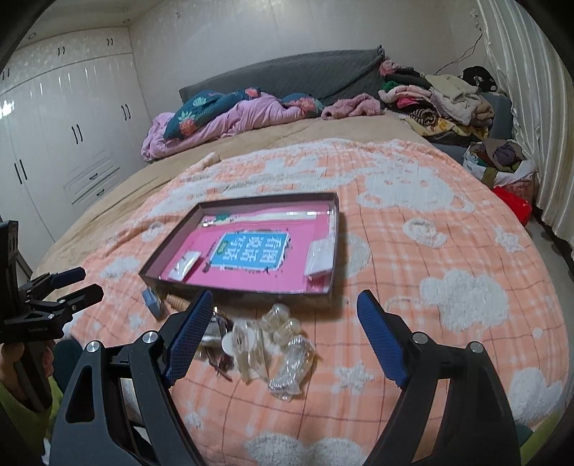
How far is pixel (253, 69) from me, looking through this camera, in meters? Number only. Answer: 1.710
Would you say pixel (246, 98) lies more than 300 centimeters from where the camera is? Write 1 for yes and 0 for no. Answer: 0
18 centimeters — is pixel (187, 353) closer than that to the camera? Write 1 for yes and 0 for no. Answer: 1
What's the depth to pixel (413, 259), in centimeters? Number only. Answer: 27.0
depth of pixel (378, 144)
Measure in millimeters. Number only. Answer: 687
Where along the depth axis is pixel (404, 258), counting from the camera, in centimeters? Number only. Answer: 27.3
